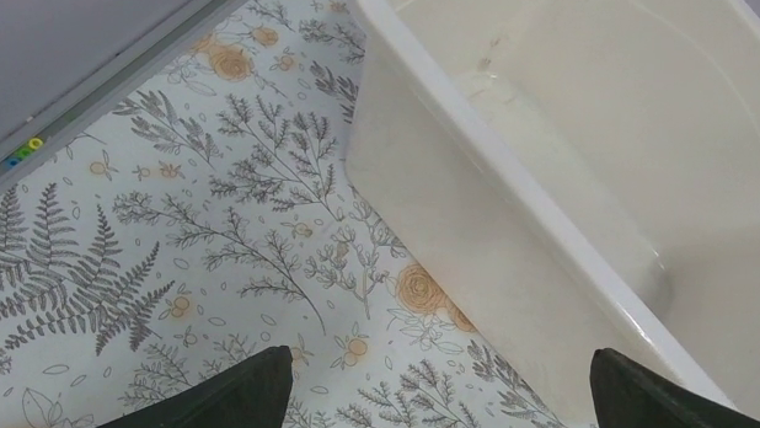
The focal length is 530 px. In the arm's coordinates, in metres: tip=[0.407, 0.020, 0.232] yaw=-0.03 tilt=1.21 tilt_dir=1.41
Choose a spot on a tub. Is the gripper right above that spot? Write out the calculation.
Tub: at (630, 188)
Where the gripper would land: (329, 418)
Error right in the image ≈ 0.242 m
Error up in the image ≈ 0.203 m
Image right, in the arm's axes = (cos(yaw), sin(yaw)) = (cos(-0.03), sin(-0.03)) = (1.000, -0.030)
Image up, in the arm's axes = (-sin(yaw), cos(yaw)) = (0.030, 1.000)
Move = error right × image right + error up × image up = 0.242 × (1.000, -0.030) + 0.203 × (0.030, 1.000) = (0.248, 0.196) m
New position = tip + move = (0.407, 0.020) + (0.248, 0.196) = (0.655, 0.216) m
Length of the move = √(0.248² + 0.196²) = 0.316 m
Lined up (within 0.02 m)? 0.316 ≥ 0.02, so no
